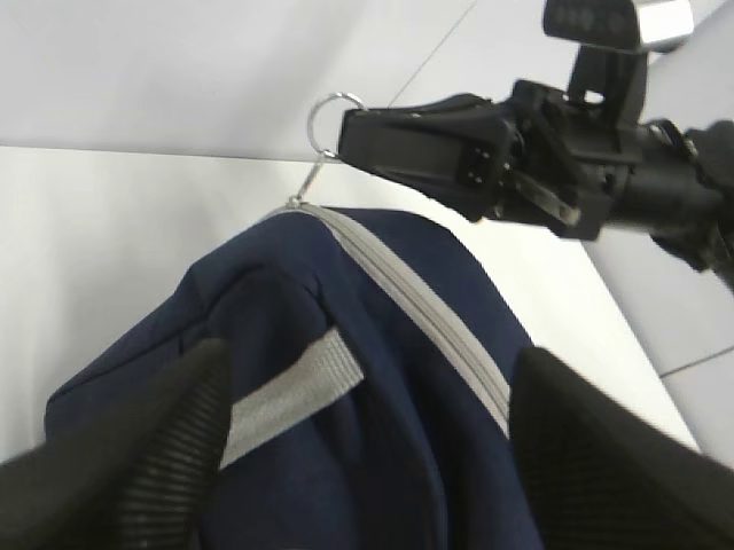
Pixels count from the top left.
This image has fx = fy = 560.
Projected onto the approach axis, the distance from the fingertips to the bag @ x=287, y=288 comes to 2.8 inches.
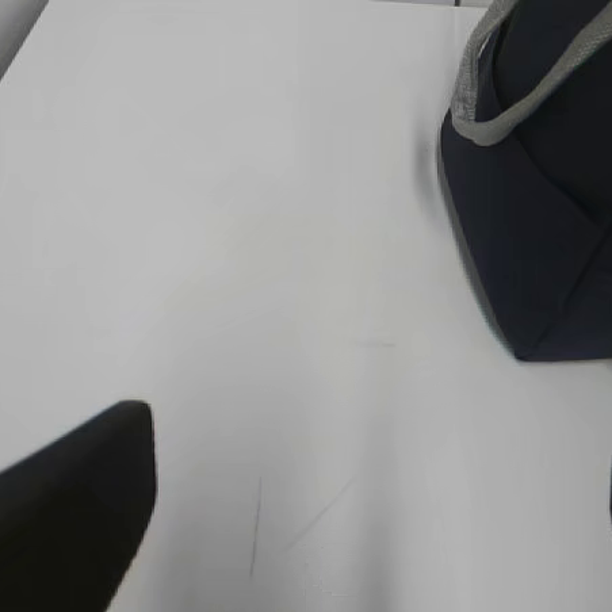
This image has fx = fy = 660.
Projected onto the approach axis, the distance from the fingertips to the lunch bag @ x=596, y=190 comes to 9.1 inches.
